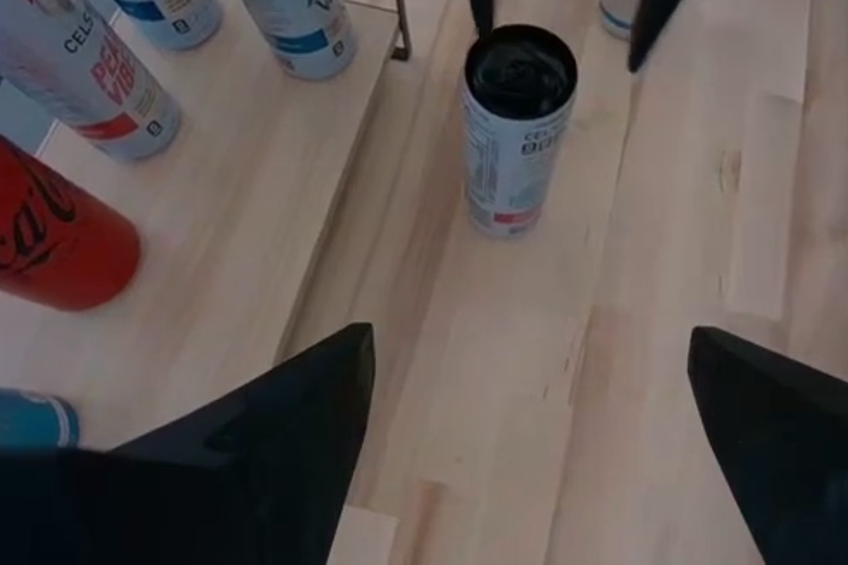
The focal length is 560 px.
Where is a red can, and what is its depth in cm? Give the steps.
Location: (38, 243)
Edge pixels: (7, 292), (47, 168)
Span in the image = sqrt((47 - 7)^2 + (292 - 168)^2) = 130 px
Actual span: about 6.5 cm
Depth = focal length * actual span / span in the image = 560 * 6.5 / 130 = 28.0 cm
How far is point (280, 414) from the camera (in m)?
0.065
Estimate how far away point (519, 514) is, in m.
0.349
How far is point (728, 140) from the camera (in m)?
0.438
